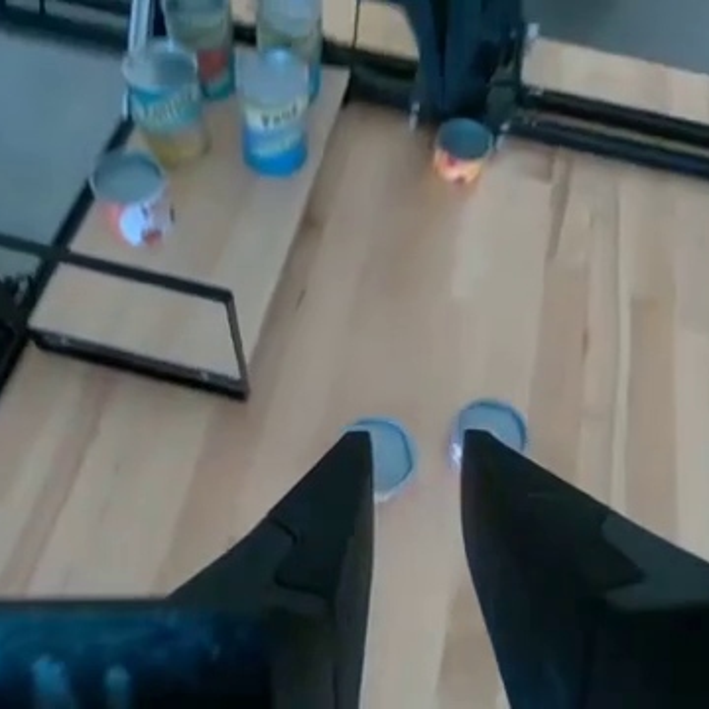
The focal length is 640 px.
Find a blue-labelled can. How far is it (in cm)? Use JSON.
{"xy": [272, 71], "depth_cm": 58.7}
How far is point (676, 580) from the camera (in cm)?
6.0
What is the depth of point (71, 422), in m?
0.567
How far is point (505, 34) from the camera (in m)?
0.681
